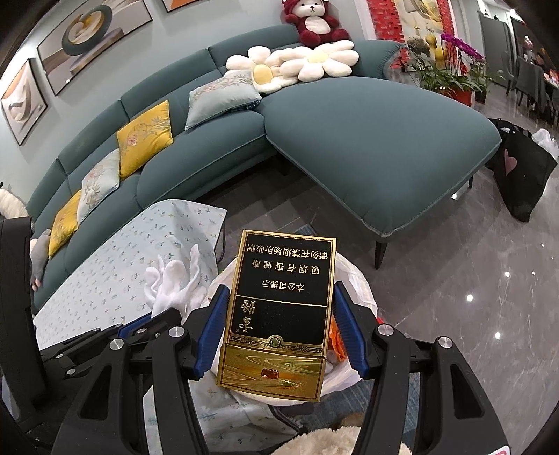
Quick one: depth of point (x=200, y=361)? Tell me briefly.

Point (x=200, y=361) sits 6.4 centimeters from the camera.

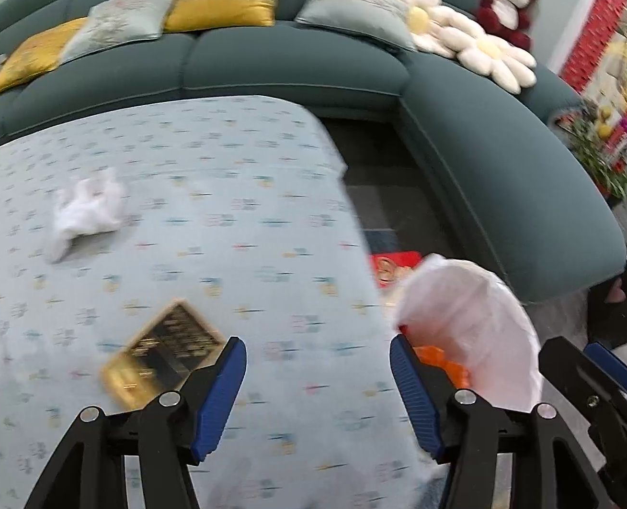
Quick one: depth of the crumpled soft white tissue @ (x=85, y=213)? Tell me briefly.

The crumpled soft white tissue @ (x=85, y=213) sits 21.5 centimeters from the camera.

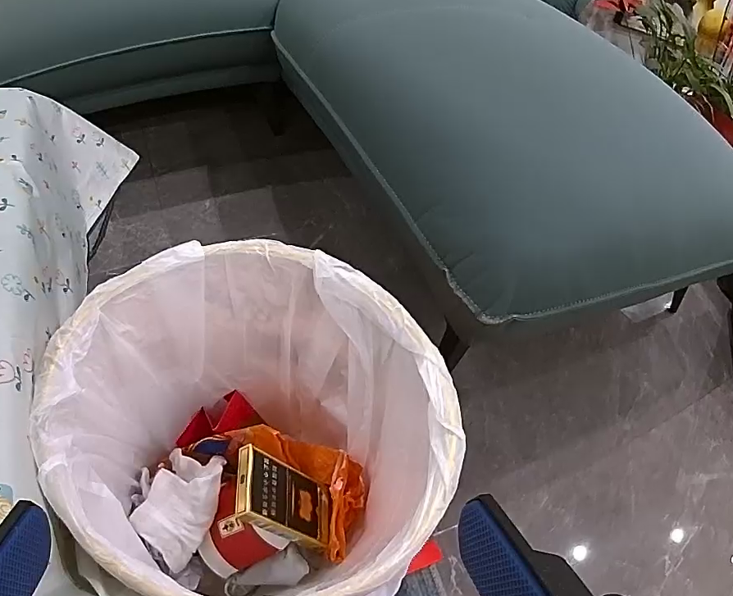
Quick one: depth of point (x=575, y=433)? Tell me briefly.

Point (x=575, y=433) sits 77.8 centimeters from the camera.

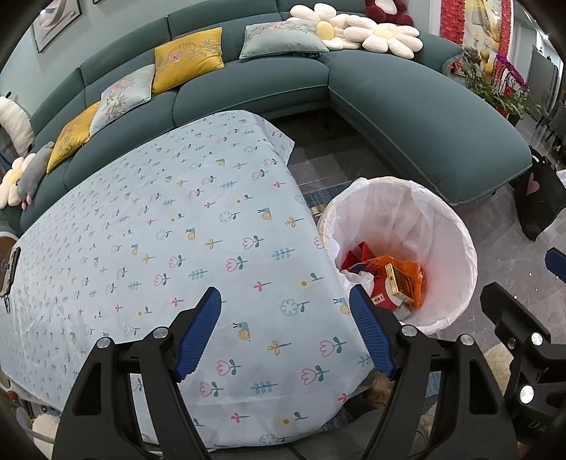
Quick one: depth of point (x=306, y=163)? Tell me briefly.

Point (x=306, y=163) sits 95.3 centimeters from the camera.

